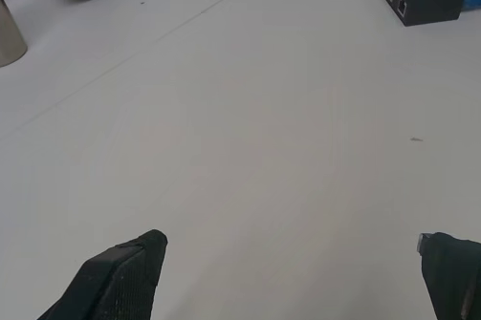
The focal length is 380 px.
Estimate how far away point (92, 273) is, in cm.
7.2
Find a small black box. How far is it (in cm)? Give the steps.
Position in the image: (418, 2)
Opposite edges: (389, 4), (462, 4)
Apparent size = 462 - 389 = 73 px
Actual size ≈ 5.6 cm
Depth = focal length · actual size / apparent size = 380 · 5.6 / 73 = 29.2 cm
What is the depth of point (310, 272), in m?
0.167
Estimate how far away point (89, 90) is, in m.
0.290
